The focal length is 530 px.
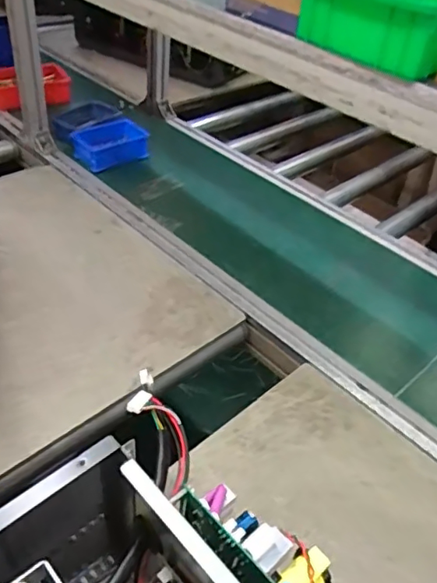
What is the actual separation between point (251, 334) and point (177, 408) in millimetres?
625

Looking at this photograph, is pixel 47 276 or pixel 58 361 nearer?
pixel 58 361

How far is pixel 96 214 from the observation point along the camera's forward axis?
979 mm

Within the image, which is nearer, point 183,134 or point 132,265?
point 132,265

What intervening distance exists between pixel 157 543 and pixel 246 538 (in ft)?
0.346

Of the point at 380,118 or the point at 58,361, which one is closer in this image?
the point at 380,118

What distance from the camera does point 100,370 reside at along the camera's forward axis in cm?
72.1

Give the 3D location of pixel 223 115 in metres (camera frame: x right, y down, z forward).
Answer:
(0.013, -0.493, 1.479)

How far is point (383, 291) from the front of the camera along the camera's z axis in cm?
91.3

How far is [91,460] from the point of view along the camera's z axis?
41.2 cm

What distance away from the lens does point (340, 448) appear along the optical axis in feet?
2.205

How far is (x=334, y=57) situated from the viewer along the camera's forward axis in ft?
2.010

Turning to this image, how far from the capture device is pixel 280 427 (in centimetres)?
68.8

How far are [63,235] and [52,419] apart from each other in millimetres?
379

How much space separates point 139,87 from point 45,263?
752mm

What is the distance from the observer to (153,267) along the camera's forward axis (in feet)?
2.938

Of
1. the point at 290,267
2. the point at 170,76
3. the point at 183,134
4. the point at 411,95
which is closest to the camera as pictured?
the point at 411,95

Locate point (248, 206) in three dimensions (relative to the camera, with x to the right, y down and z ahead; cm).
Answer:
(5.7, -16.5, 103.2)

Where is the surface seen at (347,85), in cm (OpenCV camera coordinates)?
(14.5, -23.3, 59.8)

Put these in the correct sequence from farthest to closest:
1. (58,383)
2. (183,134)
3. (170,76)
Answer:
(170,76)
(183,134)
(58,383)

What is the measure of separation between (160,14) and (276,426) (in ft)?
2.093

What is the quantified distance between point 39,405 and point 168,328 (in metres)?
0.220

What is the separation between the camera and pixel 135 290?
844 millimetres
